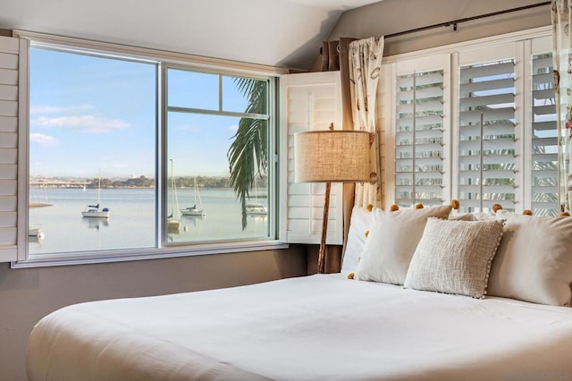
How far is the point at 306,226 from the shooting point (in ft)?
15.3

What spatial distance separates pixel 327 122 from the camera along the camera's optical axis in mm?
4605

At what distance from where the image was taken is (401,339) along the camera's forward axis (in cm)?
218

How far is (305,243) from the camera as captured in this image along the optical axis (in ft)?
15.6

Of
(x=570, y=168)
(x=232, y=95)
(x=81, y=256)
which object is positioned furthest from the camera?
(x=232, y=95)

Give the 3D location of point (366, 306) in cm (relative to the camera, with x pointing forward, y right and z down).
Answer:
(274, 34, 49)

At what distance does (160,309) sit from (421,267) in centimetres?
126

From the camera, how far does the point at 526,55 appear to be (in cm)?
355

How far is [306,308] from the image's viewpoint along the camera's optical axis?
8.76ft

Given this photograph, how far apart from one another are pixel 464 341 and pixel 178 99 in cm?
278

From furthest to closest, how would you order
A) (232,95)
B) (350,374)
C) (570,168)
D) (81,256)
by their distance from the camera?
(232,95), (81,256), (570,168), (350,374)

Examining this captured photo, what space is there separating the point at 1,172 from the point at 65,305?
854 mm

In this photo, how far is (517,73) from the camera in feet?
11.8

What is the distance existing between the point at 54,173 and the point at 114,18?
3.23 feet

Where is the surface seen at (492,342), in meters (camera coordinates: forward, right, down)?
(2.13, 0.68, 0.50)

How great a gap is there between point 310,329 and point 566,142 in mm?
1805

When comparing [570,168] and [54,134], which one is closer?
[570,168]

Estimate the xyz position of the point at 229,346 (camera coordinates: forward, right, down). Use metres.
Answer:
(2.05, -0.18, 0.50)

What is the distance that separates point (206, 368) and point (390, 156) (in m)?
2.69

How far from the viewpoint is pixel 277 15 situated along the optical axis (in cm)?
440

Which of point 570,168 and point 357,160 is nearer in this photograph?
point 570,168

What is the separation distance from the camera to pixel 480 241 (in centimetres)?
297

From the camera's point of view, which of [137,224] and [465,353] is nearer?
[465,353]
